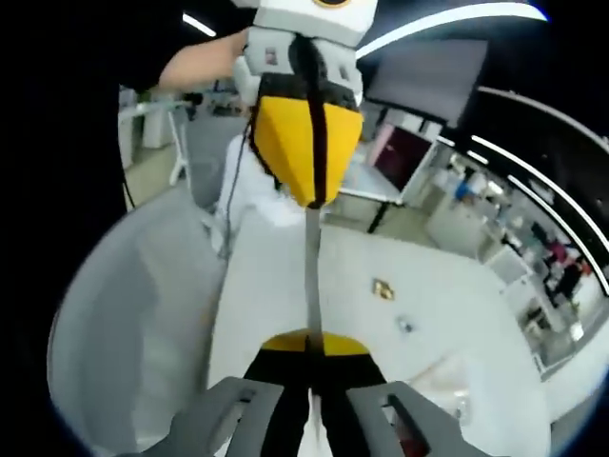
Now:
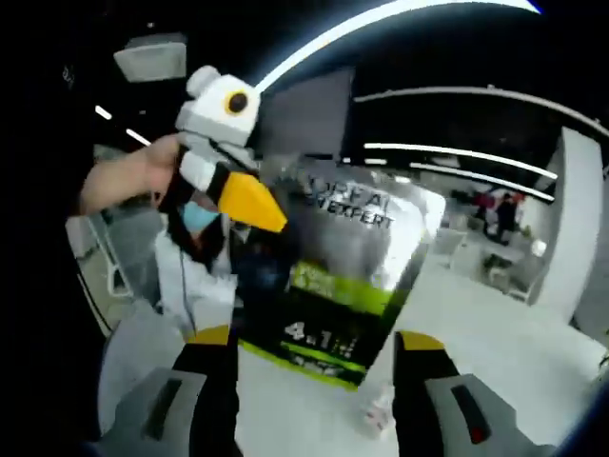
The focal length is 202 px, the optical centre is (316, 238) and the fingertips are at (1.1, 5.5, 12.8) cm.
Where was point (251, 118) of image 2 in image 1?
[363, 17]
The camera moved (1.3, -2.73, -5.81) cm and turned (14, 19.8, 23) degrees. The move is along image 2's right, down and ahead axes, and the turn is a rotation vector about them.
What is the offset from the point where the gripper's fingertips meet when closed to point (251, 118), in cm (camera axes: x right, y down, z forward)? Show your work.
Match in image 1: (363, 17)
Lens distortion: too large to triangulate
Depth ≈ 16.9 cm
Right of the camera ≈ -6.5 cm
Down from the camera ≈ -12.0 cm
From the fingertips = (right, down, depth) − fingertips = (-6.5, -12.0, 16.9) − (1.1, 5.5, 12.8) = (-7.6, -17.5, 4.1) cm
Would closing now pinch that exact spot? no
